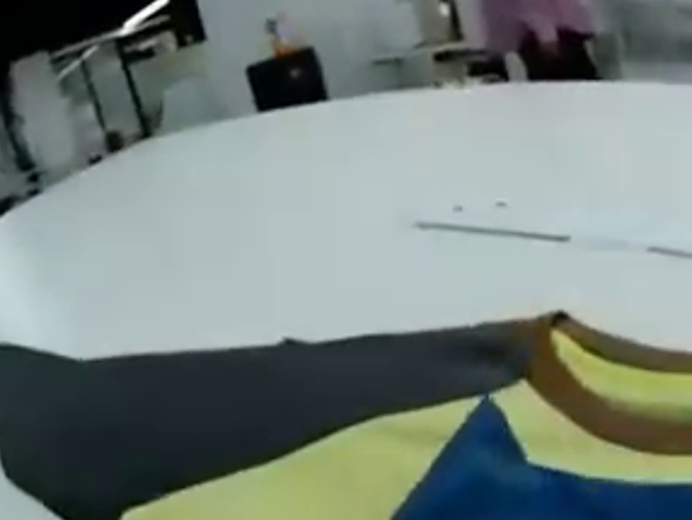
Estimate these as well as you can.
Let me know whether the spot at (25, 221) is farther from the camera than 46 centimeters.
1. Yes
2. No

1.

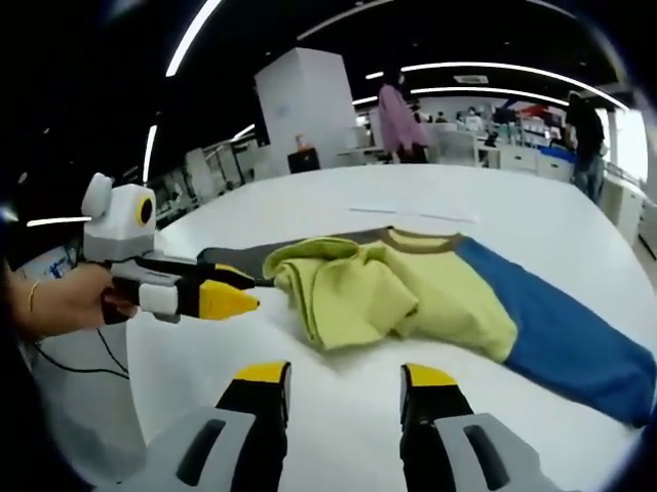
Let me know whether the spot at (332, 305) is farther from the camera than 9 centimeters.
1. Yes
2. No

1.

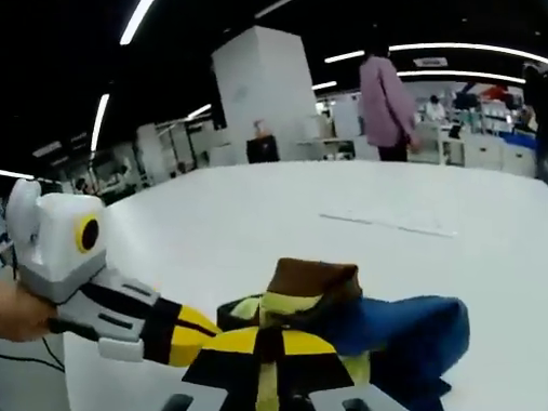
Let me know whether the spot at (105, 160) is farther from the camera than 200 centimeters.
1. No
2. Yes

2.

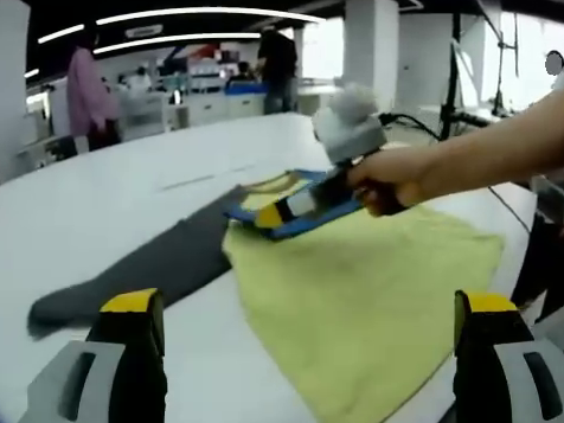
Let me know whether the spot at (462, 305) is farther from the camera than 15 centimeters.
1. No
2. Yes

1.

